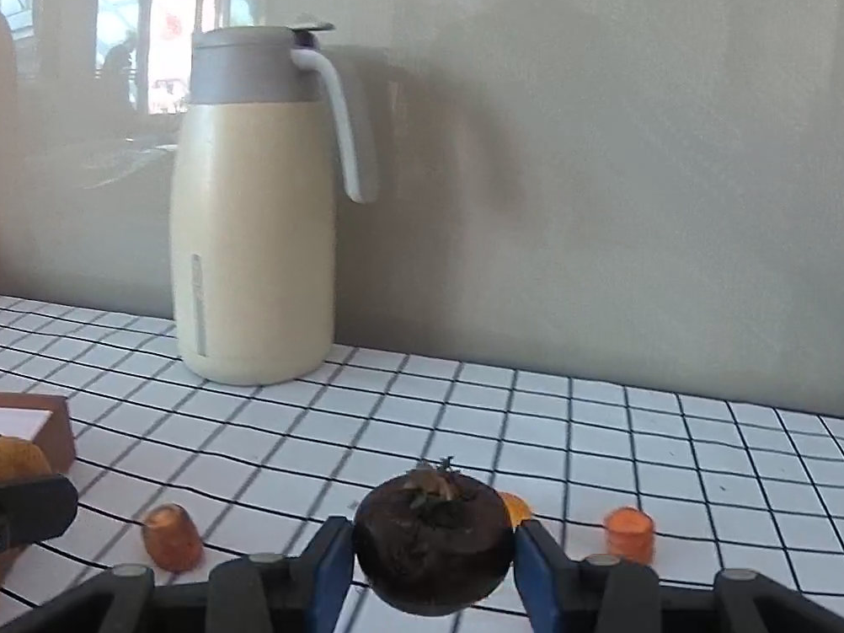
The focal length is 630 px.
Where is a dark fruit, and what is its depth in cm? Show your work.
Position in the image: (433, 536)
Opposite edges: (364, 572), (505, 507)
Size in the image = √((505 − 364)² + (572 − 507)²) = 155 px
True size ≈ 3.5 cm
Distance = focal length × true size ÷ size in the image = 630 × 3.5 ÷ 155 = 14.2 cm
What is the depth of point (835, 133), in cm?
42.0
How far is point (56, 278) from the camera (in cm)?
64.8
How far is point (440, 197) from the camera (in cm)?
52.3
